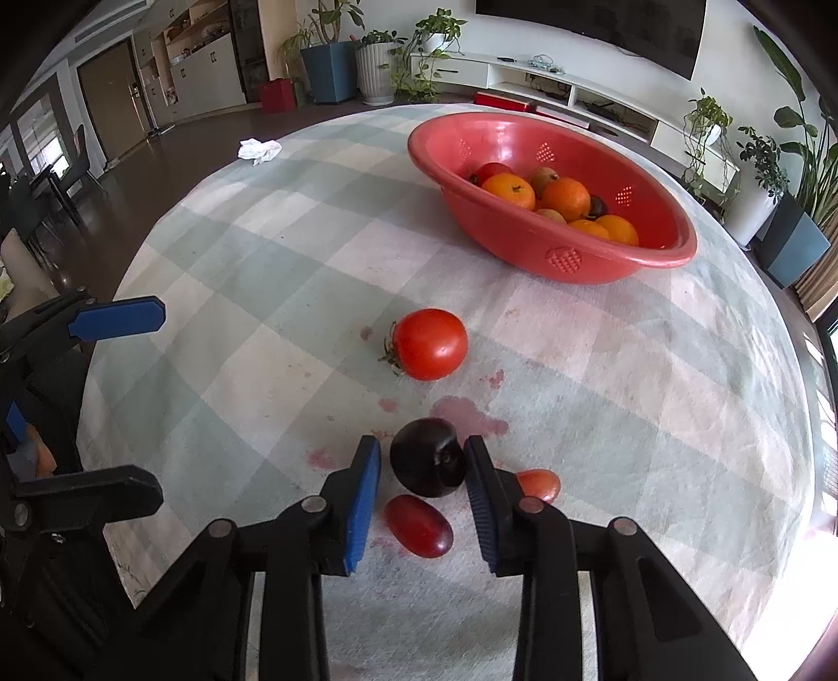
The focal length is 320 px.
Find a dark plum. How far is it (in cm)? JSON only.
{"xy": [427, 464], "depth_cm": 10.7}
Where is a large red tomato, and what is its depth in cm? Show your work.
Pixel: (430, 343)
Endpoints: (386, 352), (467, 337)
Span in pixels = √((467 − 386)² + (352 − 337)²) = 82 px
Physical span ≈ 3.5 cm
Distance = focal length × physical span ÷ span in pixels = 320 × 3.5 ÷ 82 = 13.7 cm
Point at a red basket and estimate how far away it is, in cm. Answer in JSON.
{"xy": [566, 262], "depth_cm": 14.4}
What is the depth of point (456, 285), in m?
0.178
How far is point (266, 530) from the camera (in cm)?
7.0
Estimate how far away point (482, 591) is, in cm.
10.1
